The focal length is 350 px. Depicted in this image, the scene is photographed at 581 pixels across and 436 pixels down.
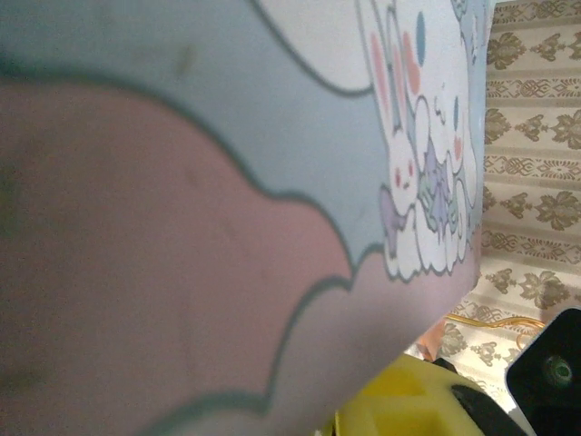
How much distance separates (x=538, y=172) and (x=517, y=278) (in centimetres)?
19.3

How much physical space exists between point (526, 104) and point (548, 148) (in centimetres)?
9.1

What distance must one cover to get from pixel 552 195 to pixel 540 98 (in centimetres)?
17.5

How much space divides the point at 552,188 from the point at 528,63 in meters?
0.23

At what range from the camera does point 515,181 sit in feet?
2.10

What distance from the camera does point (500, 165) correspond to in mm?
653

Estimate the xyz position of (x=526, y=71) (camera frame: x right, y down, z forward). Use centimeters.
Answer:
(42.4, -26.7, 63.6)

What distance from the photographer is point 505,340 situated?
639 mm

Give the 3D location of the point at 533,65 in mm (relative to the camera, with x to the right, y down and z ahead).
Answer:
(432, -275, 631)

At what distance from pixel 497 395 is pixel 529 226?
315 millimetres

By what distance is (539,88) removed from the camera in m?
0.62

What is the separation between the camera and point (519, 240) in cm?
63.4

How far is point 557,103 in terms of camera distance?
2.000 ft

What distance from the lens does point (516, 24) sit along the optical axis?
646 millimetres

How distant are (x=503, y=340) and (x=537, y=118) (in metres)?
0.40

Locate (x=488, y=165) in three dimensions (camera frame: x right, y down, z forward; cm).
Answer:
(36.9, -10.0, 66.3)

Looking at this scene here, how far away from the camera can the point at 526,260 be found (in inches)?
24.71

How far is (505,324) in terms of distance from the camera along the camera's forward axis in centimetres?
63.1
